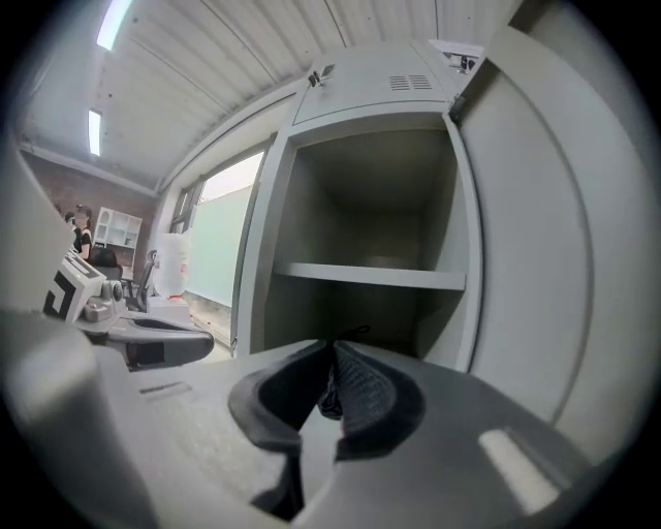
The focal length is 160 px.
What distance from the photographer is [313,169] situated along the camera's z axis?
298 mm

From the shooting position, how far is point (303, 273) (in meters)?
0.234

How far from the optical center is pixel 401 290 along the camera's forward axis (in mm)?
506

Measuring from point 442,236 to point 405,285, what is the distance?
160 millimetres

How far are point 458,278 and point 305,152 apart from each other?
0.312 metres

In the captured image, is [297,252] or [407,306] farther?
[407,306]

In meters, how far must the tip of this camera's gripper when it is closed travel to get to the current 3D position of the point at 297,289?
0.216

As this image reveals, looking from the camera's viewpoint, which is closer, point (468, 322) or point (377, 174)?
point (468, 322)

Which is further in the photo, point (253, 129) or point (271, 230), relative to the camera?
point (253, 129)

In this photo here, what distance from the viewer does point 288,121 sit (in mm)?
229

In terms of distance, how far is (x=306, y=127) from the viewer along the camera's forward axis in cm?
20.7

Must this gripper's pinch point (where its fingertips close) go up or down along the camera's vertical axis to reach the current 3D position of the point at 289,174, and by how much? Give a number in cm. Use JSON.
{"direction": "up", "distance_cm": 20.0}

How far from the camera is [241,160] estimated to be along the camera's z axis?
160.0 cm

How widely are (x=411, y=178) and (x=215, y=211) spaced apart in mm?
2144

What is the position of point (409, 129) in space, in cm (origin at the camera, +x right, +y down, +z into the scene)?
(11.3, -19.4, 16.9)

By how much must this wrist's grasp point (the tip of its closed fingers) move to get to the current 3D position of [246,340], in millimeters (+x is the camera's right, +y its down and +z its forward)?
(-113, 55, 83)

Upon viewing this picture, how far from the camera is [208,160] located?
1.644 meters

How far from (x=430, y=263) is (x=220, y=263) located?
173.9 cm

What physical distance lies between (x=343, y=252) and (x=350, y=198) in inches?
7.83

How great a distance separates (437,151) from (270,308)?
1.272 feet

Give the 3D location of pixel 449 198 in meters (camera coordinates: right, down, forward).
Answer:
(0.196, -0.107, 0.210)

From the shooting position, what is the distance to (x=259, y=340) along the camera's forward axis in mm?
199

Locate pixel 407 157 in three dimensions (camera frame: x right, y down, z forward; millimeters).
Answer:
(141, -196, 238)

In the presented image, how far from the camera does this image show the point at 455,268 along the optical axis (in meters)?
0.188

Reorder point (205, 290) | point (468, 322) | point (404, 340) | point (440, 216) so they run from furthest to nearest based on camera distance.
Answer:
point (205, 290), point (404, 340), point (440, 216), point (468, 322)

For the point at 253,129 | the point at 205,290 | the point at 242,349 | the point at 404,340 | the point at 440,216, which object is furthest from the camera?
the point at 205,290

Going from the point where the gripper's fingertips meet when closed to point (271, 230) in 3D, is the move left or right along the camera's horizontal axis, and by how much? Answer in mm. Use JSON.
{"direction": "left", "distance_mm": 80}
